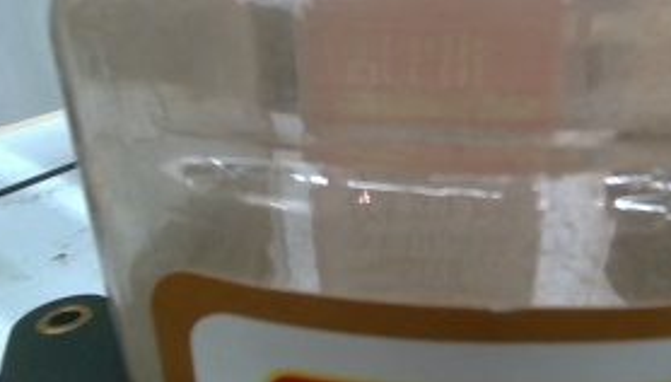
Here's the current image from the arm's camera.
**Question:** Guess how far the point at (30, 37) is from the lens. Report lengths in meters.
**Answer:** About 1.817 meters

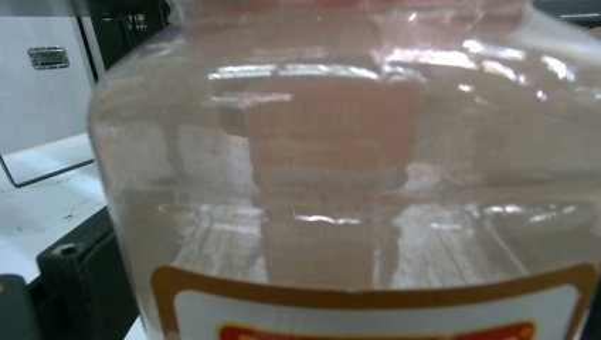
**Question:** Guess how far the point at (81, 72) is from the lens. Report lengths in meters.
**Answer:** About 1.684 meters

